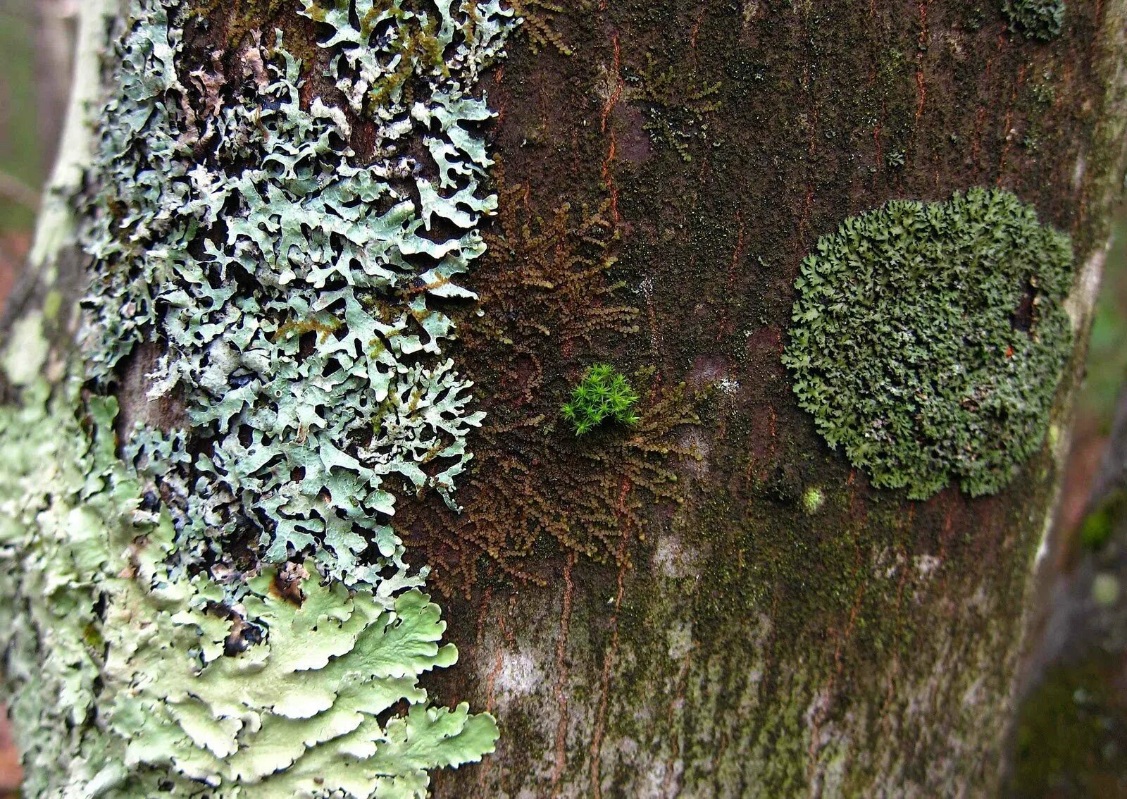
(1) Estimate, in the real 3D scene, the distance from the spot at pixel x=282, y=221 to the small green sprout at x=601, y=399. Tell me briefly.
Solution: My estimate is 6.3 cm.
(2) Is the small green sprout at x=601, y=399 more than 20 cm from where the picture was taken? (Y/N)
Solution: N
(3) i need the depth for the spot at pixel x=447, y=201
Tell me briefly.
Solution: Maybe 13.8 cm.
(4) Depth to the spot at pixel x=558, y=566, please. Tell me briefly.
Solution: About 14.5 cm from the camera.
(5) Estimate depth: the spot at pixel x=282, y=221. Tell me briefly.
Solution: 14.2 cm, roughly.
